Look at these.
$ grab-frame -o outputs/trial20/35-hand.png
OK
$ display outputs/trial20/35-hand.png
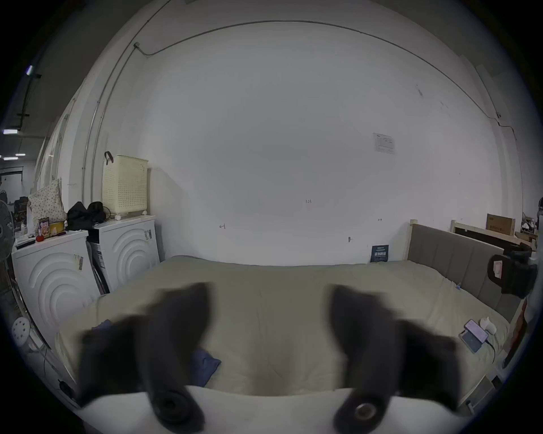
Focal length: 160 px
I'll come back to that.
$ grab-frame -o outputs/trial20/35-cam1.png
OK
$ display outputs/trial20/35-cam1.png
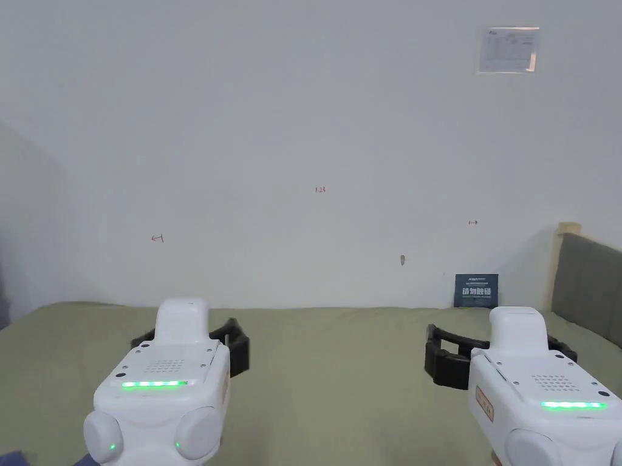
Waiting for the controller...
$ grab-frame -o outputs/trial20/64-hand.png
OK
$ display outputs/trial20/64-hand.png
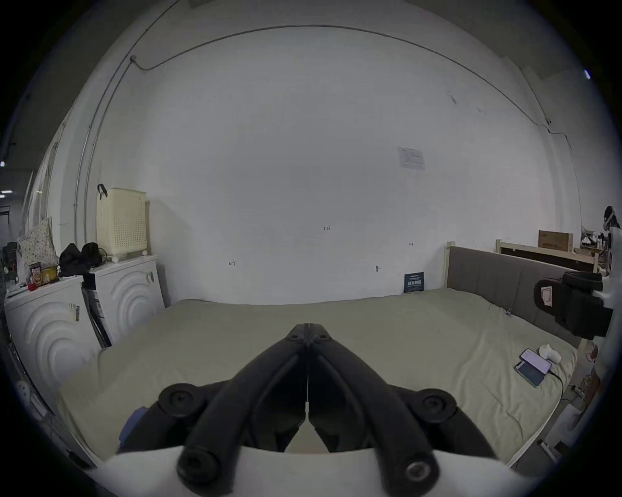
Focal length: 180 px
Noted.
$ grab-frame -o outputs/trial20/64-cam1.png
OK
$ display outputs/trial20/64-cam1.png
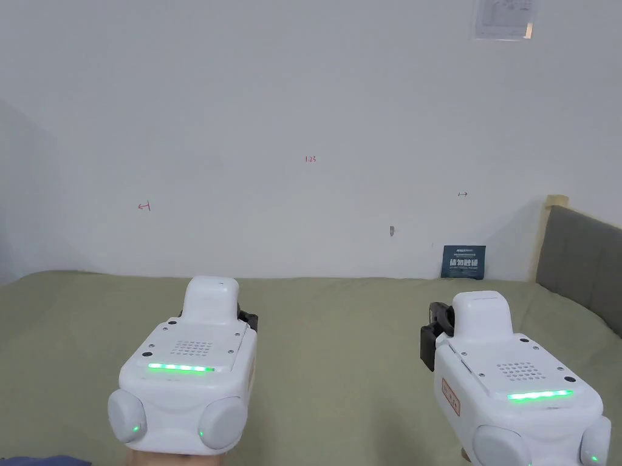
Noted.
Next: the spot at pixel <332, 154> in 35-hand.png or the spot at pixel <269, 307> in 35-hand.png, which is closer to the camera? The spot at pixel <269, 307> in 35-hand.png.
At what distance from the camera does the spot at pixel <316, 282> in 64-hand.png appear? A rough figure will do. 117cm.
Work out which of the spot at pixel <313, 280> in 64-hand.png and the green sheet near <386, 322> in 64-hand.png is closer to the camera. The green sheet near <386, 322> in 64-hand.png.
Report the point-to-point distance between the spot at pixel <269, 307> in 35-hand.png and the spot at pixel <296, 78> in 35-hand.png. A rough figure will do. 162cm.
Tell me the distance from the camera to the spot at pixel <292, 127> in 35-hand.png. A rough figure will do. 107cm.
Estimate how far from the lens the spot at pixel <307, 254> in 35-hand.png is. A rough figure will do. 115cm.
